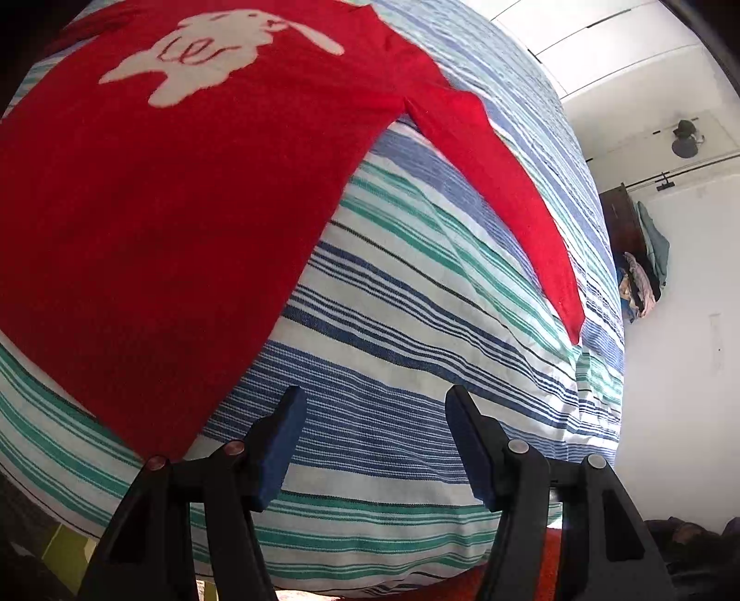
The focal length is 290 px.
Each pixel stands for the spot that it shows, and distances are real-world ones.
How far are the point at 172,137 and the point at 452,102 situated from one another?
0.904ft

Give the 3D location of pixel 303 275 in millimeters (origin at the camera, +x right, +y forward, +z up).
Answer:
(-36, 142, 21)

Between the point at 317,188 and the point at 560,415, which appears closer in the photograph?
the point at 317,188

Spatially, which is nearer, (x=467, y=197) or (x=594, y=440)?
(x=467, y=197)

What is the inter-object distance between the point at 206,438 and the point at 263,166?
146 millimetres

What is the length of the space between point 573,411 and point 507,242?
22.0 cm

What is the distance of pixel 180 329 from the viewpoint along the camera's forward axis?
104 millimetres

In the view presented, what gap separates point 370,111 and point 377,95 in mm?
30

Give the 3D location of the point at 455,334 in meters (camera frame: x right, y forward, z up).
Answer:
(0.056, 0.188, -0.012)

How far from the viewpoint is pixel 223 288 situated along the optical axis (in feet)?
0.390

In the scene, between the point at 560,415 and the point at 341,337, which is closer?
the point at 341,337

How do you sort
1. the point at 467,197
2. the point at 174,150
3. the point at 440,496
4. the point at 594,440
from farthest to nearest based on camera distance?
1. the point at 594,440
2. the point at 467,197
3. the point at 440,496
4. the point at 174,150

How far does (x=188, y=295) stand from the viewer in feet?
0.358

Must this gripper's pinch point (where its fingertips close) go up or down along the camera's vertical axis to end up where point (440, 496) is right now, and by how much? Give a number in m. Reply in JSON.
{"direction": "down", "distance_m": 0.074}

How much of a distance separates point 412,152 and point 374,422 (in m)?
0.203

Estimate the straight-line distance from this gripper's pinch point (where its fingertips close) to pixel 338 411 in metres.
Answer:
0.025

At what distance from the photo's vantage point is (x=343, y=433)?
0.444ft

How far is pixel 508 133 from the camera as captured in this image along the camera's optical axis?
306mm

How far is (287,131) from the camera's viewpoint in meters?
0.148

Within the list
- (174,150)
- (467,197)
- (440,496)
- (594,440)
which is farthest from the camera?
(594,440)

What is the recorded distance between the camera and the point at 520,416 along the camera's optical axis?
0.216m

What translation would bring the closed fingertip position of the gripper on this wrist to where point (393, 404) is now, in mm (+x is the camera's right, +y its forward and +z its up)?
(10, 26, -14)

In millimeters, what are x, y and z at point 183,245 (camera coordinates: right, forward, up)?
(-91, 110, 34)

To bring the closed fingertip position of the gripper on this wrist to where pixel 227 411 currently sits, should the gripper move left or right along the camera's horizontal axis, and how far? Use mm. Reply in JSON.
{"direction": "left", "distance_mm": 68}

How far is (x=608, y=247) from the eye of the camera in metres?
0.492

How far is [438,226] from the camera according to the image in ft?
0.646

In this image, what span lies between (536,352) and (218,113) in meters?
0.325
